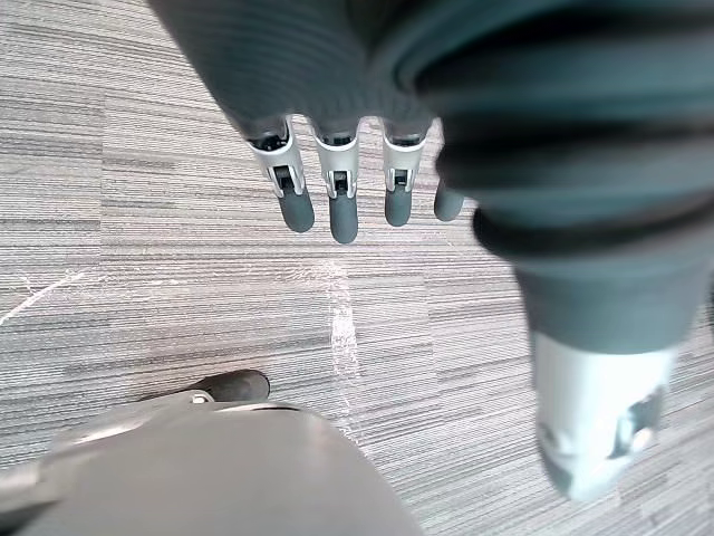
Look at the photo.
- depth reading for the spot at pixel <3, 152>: 44.5 cm
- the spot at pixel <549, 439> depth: 7.8 cm
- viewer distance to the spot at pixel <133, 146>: 50.1 cm
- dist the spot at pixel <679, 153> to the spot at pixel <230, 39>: 7.2 cm
